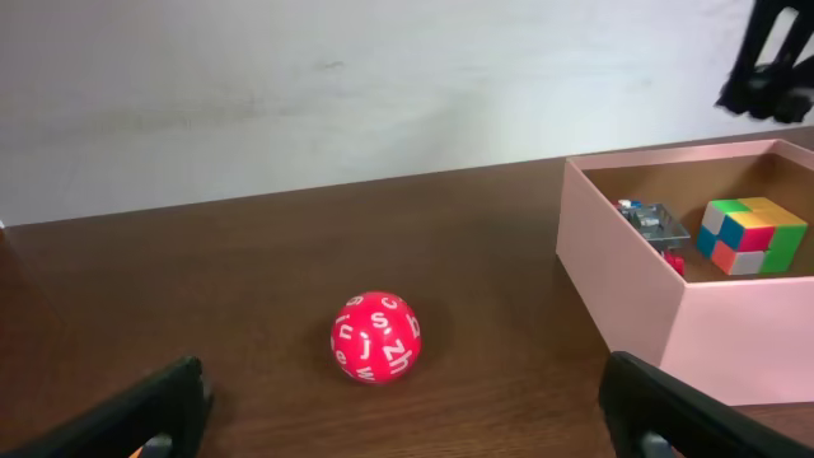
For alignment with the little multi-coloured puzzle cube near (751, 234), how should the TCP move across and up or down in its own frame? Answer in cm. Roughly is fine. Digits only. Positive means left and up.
(-29, -8)
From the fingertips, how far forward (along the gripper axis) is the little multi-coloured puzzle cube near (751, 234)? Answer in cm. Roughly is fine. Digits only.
24
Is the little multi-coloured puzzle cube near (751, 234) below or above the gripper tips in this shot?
above
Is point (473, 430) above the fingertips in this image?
no
